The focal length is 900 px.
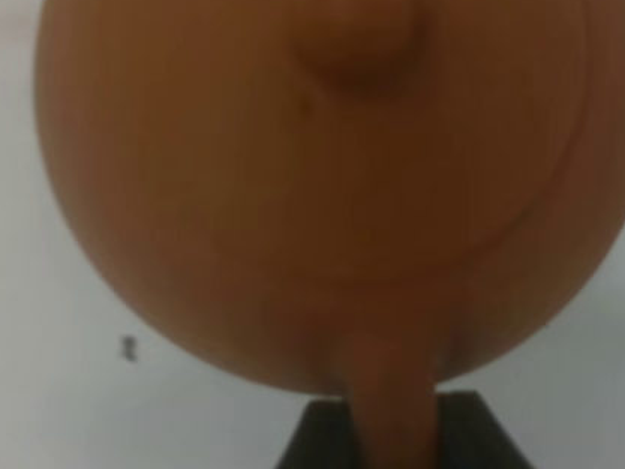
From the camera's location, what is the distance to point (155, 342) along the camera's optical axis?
21.3 cm

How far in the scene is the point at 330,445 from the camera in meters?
0.101

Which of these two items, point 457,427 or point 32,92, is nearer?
point 457,427

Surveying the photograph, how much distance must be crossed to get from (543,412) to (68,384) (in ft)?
0.394

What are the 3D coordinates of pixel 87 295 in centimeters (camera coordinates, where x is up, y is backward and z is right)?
(-1.4, -20.8, -5.1)

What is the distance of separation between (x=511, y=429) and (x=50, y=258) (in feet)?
0.404

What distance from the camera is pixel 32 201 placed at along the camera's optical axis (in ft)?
0.672

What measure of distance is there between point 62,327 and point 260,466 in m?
0.057

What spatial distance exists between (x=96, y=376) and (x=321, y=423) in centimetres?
11.4

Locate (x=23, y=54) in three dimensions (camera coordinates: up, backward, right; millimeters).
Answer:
(40, -204, -64)

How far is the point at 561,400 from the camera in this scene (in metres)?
0.239

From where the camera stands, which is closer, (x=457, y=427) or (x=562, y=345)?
(x=457, y=427)

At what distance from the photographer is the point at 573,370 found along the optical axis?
24.0 cm

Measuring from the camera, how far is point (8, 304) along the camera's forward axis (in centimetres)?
20.4

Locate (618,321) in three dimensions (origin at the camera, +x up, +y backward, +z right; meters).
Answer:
(-0.023, -0.243, 0.083)

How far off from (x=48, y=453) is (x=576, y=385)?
0.437 feet

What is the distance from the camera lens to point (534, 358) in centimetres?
23.7

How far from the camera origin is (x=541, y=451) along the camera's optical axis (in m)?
0.237

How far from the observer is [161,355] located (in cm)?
21.3
